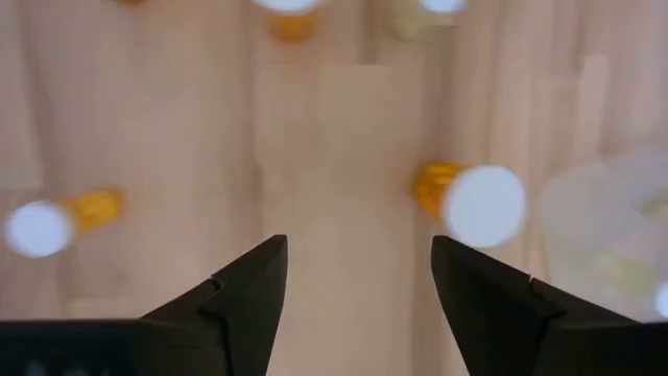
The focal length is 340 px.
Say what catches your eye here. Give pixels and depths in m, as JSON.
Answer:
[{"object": "white-capped bottle", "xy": [478, 202], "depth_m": 0.180}]

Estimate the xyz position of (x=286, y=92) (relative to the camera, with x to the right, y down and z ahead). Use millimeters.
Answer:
(-31, -66, 225)

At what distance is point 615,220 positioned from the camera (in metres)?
0.263

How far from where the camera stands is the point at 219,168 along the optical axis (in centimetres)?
22.9

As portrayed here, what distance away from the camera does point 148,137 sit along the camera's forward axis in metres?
0.221

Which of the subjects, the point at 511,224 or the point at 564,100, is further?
the point at 564,100

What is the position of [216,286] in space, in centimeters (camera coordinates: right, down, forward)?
(-2.4, 2.0, 6.9)

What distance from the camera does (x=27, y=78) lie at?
8.23 inches

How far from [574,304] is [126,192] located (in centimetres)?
24.7

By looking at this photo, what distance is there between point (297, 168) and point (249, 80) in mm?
66

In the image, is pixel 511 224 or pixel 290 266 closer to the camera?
pixel 511 224

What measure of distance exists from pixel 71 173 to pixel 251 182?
0.383ft

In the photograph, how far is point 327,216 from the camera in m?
0.242

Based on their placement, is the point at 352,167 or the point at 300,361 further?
the point at 300,361

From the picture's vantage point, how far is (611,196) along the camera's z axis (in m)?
0.260

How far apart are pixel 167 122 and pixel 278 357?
7.41 inches

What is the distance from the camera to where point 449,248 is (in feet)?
0.308

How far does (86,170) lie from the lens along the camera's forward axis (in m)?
0.221
